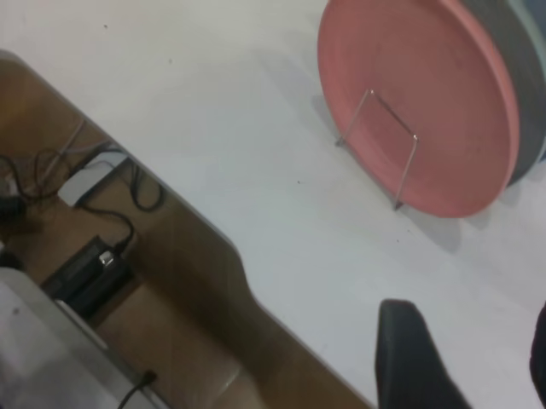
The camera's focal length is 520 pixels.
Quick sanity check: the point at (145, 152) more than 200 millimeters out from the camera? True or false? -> true
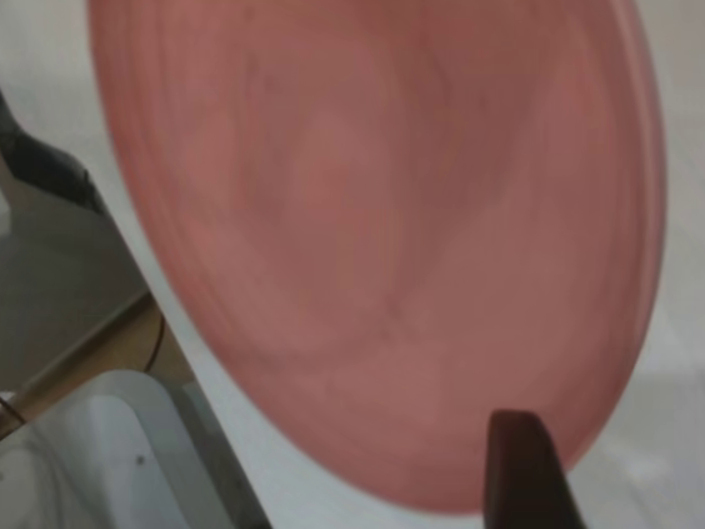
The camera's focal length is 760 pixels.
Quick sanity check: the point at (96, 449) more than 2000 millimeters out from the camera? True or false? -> false
